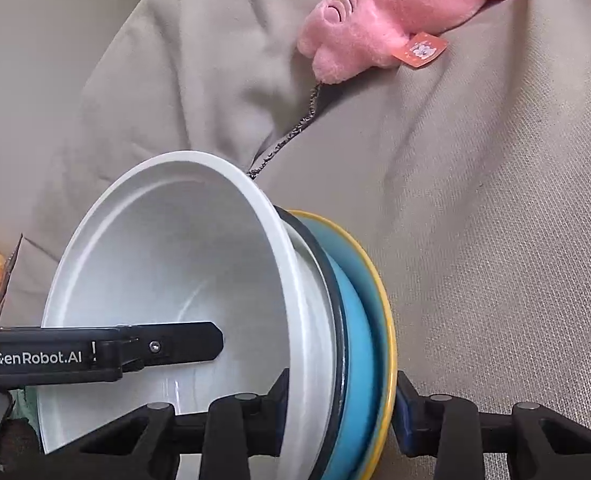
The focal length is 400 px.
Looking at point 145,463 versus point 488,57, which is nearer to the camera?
point 145,463

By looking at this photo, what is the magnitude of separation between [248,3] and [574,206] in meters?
0.417

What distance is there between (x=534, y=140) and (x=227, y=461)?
188 mm

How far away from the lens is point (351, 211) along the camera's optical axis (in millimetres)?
268

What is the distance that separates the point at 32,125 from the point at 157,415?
34.89 inches

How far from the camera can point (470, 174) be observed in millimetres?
196

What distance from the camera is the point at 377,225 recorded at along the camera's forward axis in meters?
0.238

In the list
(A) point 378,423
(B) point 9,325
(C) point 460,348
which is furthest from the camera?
(B) point 9,325

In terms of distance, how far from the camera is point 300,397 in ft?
0.264

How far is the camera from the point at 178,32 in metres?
0.420

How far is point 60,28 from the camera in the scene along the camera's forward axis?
602mm

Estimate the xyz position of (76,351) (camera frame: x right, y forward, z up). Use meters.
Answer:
(-0.080, 0.125, -0.038)

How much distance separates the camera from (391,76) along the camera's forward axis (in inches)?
13.48

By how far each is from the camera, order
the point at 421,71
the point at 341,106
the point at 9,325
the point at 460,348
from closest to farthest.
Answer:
the point at 460,348
the point at 421,71
the point at 341,106
the point at 9,325

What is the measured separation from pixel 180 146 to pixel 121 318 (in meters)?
0.392

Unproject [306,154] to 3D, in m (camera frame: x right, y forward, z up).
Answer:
(0.009, 0.390, 0.084)

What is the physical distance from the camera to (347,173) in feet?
0.988

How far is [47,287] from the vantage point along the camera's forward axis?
0.674 metres

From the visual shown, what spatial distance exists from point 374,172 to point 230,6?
0.984ft

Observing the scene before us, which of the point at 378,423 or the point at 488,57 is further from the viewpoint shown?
the point at 488,57

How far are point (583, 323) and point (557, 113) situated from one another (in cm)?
11.2

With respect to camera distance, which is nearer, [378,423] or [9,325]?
[378,423]

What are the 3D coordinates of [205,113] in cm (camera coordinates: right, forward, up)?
(-11.4, 47.3, 15.9)
